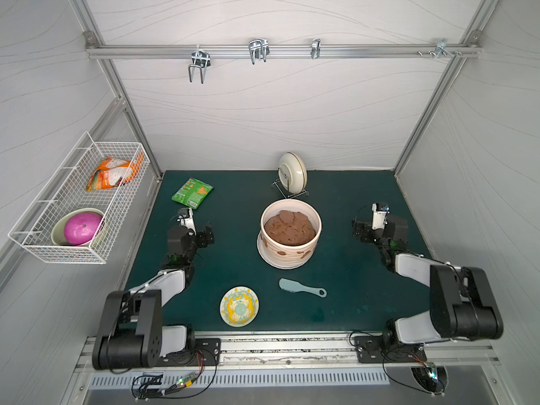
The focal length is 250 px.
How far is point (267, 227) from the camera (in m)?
0.909
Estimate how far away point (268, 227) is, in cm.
90.3
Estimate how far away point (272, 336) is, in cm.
77.9
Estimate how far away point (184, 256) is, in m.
0.698
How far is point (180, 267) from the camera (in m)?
0.674
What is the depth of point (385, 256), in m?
0.713
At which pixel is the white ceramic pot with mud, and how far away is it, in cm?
(289, 234), 89.0 cm
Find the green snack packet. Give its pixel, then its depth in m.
(192, 193), 1.115 m
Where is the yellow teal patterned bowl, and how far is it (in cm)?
(239, 304), 83.1 cm
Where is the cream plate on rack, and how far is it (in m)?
(292, 175), 1.012 m
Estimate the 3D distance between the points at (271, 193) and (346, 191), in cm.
35.0
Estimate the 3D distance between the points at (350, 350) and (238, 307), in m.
0.370
